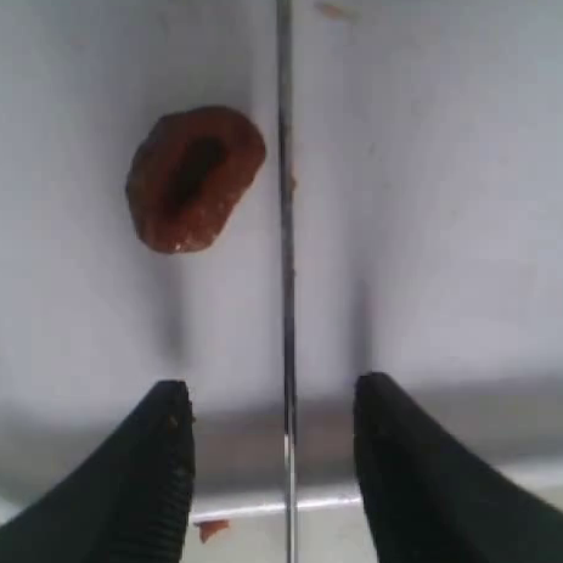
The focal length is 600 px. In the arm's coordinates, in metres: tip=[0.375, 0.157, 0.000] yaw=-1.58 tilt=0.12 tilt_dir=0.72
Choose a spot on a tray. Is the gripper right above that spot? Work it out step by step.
Tray: pixel (474, 120)
Spot straight below the gripper: (273, 397)
Error right in the picture ≈ 0.036 m
Error up in the picture ≈ 0.059 m
Picture right, in the arm's axes = (cos(yaw), sin(yaw)) = (cos(-1.58), sin(-1.58)) = (-0.009, -1.000)
Picture up, in the arm's axes = (-sin(yaw), cos(yaw)) = (1.000, -0.009)
Move = error right × picture right + error up × picture up = 0.036 × (-0.009, -1.000) + 0.059 × (1.000, -0.009) = (0.059, -0.037) m
Goal = tip + move = (0.375, 0.157) + (0.059, -0.037) = (0.434, 0.120) m
Distance to move = √(0.059² + (-0.037)²) = 0.070 m
Lined up (within 0.02 m)? 0.070 ≥ 0.02, so no
